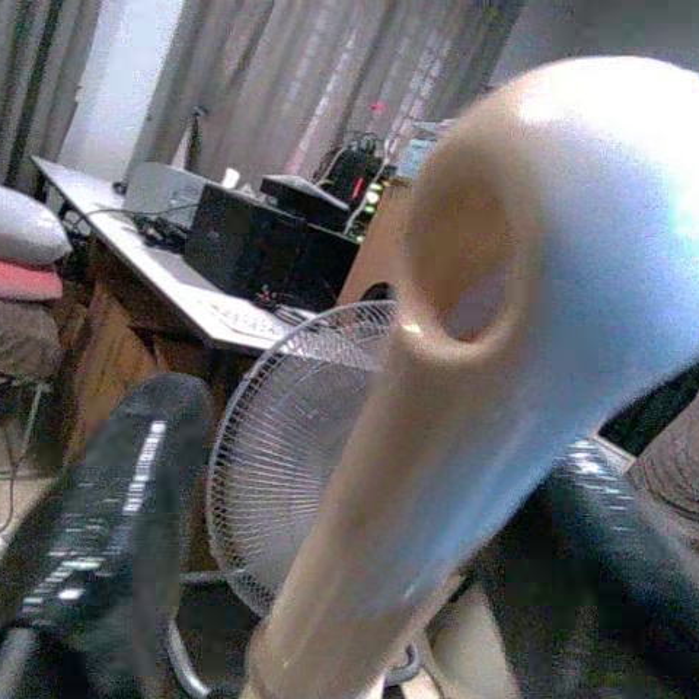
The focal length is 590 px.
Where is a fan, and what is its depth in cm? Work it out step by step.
Position in the image: (293, 411)
Edges: (223, 572), (338, 308)
Span in pixels = √((338 - 223)² + (572 - 308)²) = 288 px
Physical span ≈ 37.1 cm
Depth = focal length · physical span / span in pixels = 590 · 37.1 / 288 = 76.0 cm
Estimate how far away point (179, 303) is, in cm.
96.3
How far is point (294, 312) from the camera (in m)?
1.216
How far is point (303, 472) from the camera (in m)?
0.750
